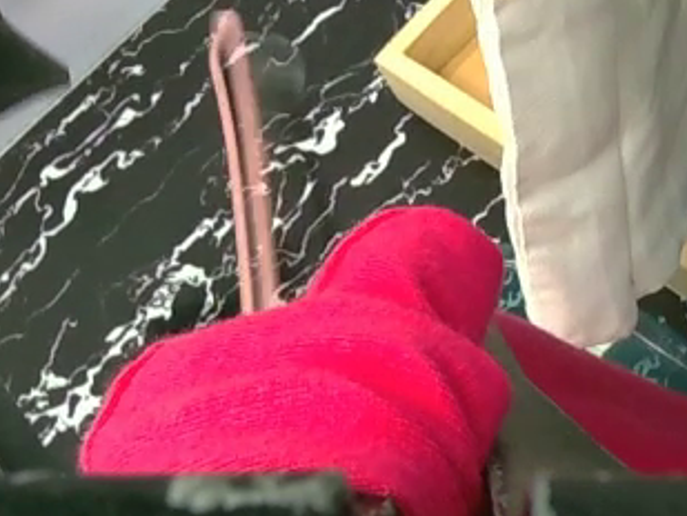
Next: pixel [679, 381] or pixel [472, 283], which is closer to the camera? Pixel [472, 283] is closest.
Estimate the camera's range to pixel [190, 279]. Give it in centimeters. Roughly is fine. Estimated at 65 cm.
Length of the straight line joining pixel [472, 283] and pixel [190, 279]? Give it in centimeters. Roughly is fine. roughly 55 cm
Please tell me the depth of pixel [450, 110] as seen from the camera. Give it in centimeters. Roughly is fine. Pixel [450, 110] sits about 56 cm away.
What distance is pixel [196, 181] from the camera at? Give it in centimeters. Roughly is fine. Its depth is about 68 cm.
